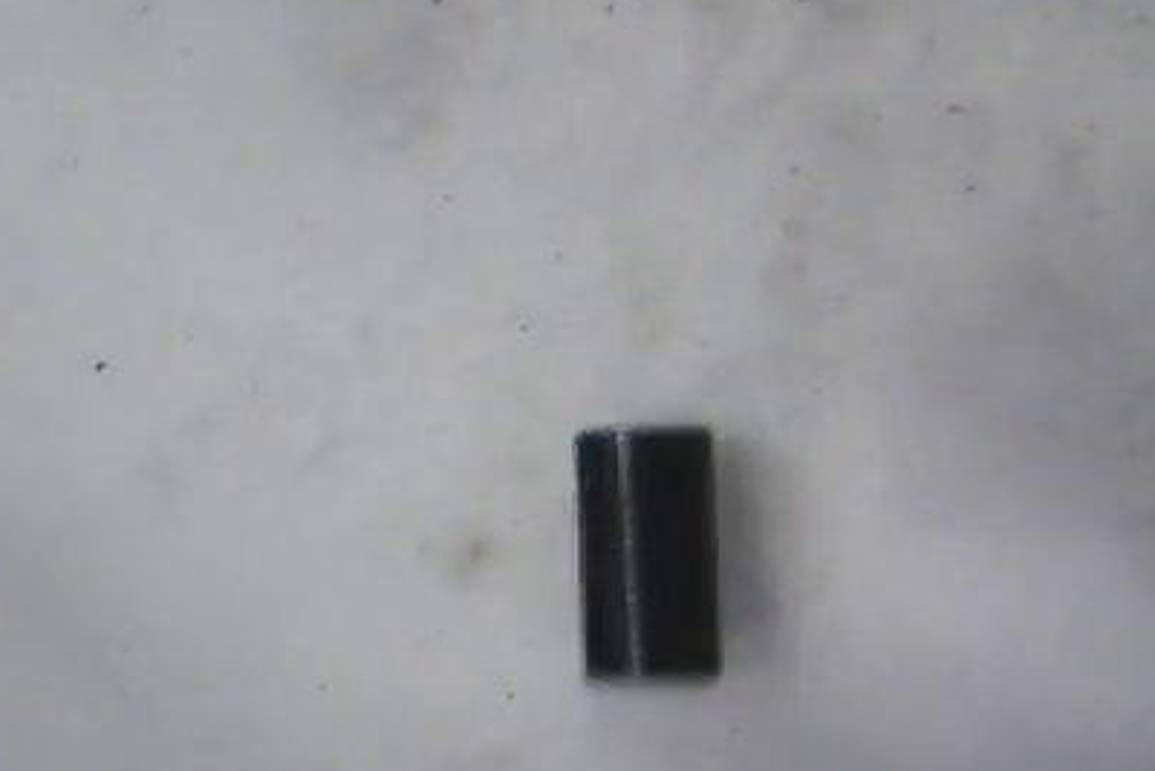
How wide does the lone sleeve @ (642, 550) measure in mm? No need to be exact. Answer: 18 millimetres
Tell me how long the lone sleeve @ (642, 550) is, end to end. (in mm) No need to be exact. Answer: 32 millimetres
